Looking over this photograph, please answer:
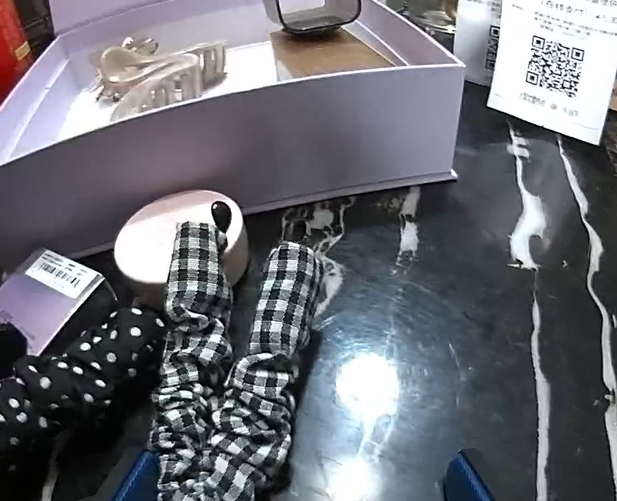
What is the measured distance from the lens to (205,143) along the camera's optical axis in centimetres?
16.8

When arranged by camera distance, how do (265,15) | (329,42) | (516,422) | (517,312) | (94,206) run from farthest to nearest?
(265,15) → (329,42) → (94,206) → (517,312) → (516,422)

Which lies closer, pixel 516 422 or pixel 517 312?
pixel 516 422

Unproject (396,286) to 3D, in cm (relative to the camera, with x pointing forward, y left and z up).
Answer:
(16.3, -3.2, -1.3)

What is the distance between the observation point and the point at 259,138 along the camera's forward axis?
172mm

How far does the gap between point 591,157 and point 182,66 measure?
0.774 ft

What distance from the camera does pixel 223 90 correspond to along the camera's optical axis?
28.4cm

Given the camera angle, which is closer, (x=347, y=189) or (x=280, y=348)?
(x=280, y=348)

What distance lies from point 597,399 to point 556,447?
2.6 centimetres

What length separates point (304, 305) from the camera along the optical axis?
13.5 cm

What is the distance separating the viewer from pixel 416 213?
0.623ft

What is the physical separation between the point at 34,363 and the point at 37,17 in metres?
0.340

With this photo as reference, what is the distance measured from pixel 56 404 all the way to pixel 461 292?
0.141 m

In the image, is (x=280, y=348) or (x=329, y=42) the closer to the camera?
(x=280, y=348)

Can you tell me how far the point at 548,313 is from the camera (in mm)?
150

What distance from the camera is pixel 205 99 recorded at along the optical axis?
15.7cm

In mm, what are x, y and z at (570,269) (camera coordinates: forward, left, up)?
(164, -107, -4)

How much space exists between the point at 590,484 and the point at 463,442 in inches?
1.77

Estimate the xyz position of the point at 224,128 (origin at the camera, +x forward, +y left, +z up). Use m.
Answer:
(0.166, 0.031, 0.047)

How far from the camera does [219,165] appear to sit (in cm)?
17.6

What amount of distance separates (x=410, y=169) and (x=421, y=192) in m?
0.012

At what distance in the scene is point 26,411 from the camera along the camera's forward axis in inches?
4.24

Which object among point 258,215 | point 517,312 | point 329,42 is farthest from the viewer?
point 329,42
